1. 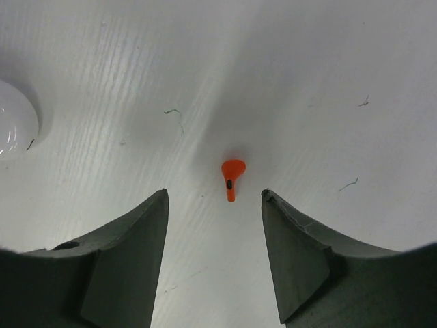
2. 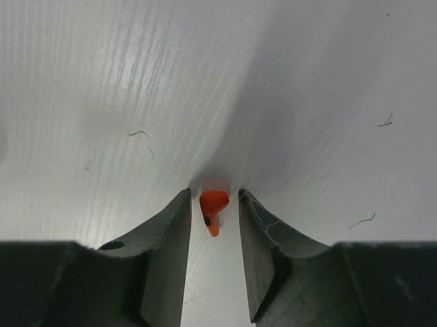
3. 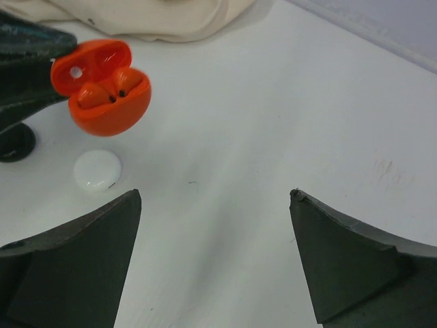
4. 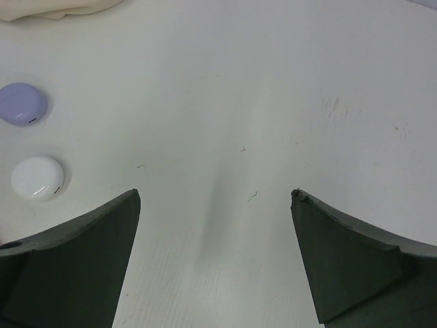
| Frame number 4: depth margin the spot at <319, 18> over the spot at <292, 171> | 7 cm |
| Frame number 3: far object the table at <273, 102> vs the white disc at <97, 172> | the table |
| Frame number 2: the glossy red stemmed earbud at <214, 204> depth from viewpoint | 15 cm |
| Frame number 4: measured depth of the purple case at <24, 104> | 29 cm |
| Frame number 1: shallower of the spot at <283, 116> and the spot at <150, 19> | the spot at <150, 19> |
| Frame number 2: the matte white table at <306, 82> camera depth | 12 cm |
